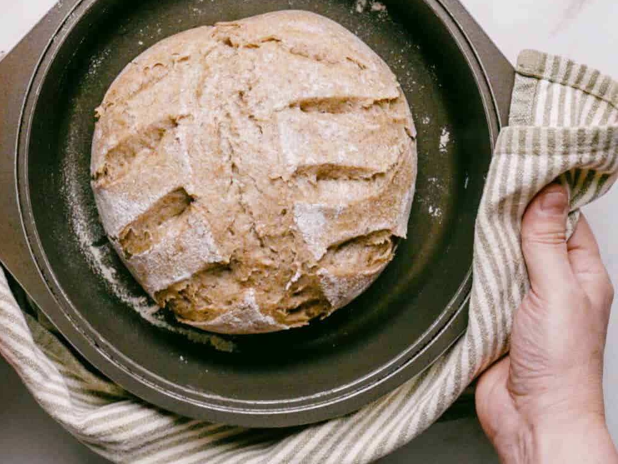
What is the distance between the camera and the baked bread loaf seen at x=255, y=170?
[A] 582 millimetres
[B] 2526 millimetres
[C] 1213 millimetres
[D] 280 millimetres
A

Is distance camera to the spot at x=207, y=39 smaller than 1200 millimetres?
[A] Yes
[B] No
A

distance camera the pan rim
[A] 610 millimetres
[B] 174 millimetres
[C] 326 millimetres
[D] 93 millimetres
A

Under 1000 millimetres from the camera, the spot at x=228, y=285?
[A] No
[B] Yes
B

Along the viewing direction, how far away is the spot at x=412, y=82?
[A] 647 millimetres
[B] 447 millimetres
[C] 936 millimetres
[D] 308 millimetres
A

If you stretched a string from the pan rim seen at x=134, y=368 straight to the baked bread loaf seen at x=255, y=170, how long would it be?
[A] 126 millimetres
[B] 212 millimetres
A

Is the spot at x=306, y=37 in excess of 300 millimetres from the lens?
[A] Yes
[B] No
A

